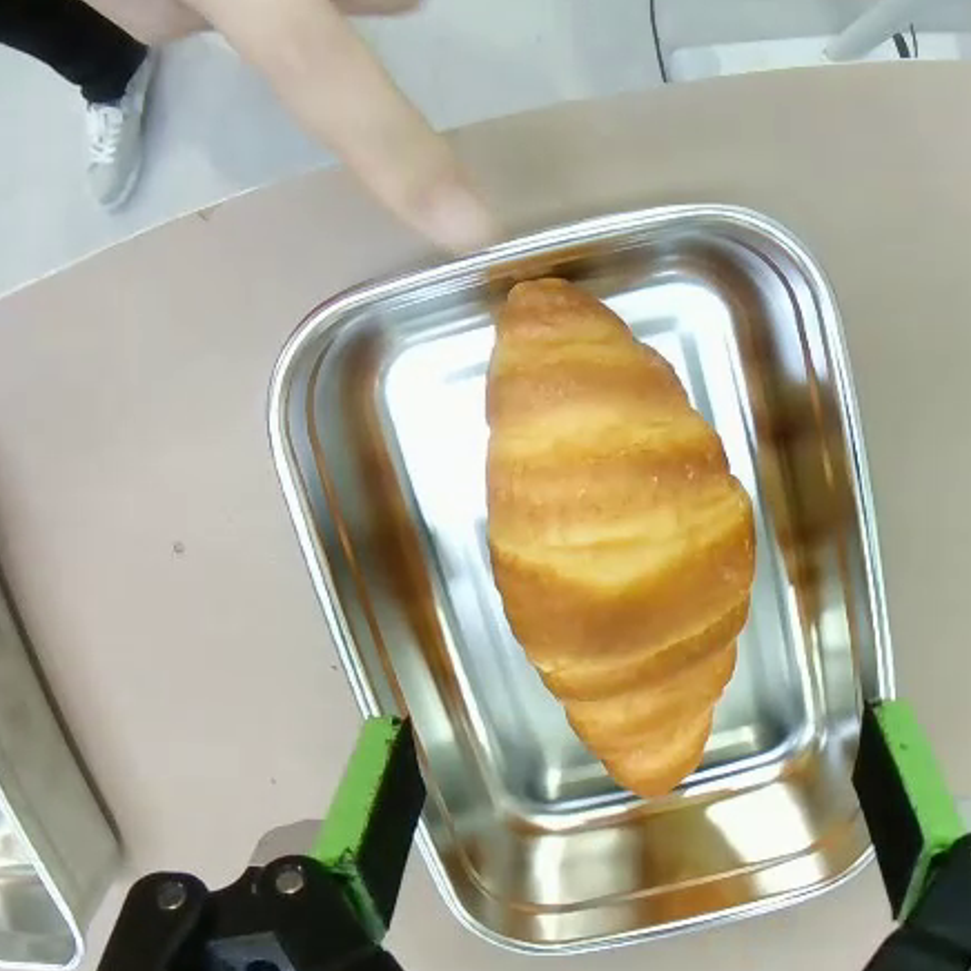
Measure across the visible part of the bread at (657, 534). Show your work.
True size: about 6.3 cm
Edges: (488, 540), (753, 531)
Size in the image = sqrt((753 - 488)^2 + (540 - 531)^2) = 265 px
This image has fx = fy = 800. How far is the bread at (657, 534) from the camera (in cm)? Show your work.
Distance from the camera = focal length * true size / size in the image = 800 * 6.3 / 265 = 19.0 cm
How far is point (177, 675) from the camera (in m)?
0.239
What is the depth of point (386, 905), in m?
0.109
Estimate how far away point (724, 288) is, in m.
0.205
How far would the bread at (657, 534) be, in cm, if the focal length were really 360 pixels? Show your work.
Distance from the camera = focal length * true size / size in the image = 360 * 6.3 / 265 = 8.6 cm
